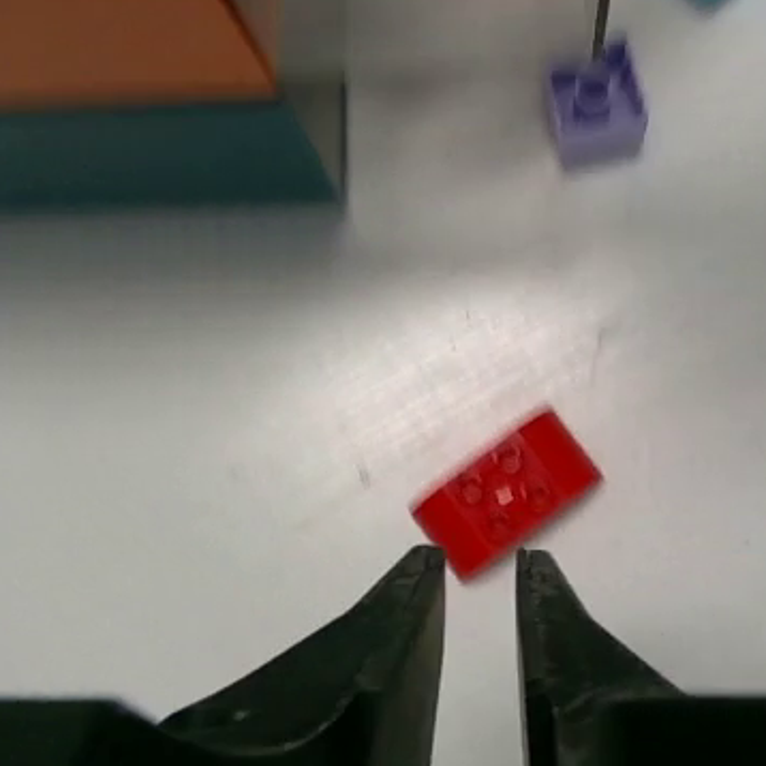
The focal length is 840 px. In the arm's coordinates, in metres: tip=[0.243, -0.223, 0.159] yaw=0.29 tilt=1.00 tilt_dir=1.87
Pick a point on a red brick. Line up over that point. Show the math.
Red brick: pixel (508, 491)
Where the gripper would land: (497, 569)
Error right in the image ≈ 0.004 m
Error up in the image ≈ 0.026 m
Image right, in the arm's axes = (cos(yaw), sin(yaw)) = (cos(0.29), sin(0.29)) = (0.958, 0.286)
Image up, in the arm's axes = (-sin(yaw), cos(yaw)) = (-0.286, 0.958)
Move = error right · image right + error up · image up = 0.004 · (0.958, 0.286) + 0.026 · (-0.286, 0.958) = (-0.004, 0.026) m
Goal = tip + move = (0.243, -0.223) + (-0.004, 0.026) = (0.239, -0.197) m
Distance to move = √((-0.004)² + 0.026²) = 0.026 m
Lined up before the move (within 0.02 m)? 0.026 ≥ 0.02, so no
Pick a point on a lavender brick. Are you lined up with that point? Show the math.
Lavender brick: pixel (598, 105)
Where the gripper would land: (497, 569)
Error right in the image ≈ 0.034 m
Error up in the image ≈ 0.158 m
Image right, in the arm's axes = (cos(yaw), sin(yaw)) = (cos(0.29), sin(0.29)) = (0.958, 0.286)
Image up, in the arm's axes = (-sin(yaw), cos(yaw)) = (-0.286, 0.958)
Move = error right · image right + error up · image up = 0.034 · (0.958, 0.286) + 0.158 · (-0.286, 0.958) = (-0.013, 0.161) m
Goal = tip + move = (0.243, -0.223) + (-0.013, 0.161) = (0.230, -0.062) m
Distance to move = √((-0.013)² + 0.161²) = 0.162 m
Lined up (within 0.02 m)? 0.162 ≥ 0.02, so no
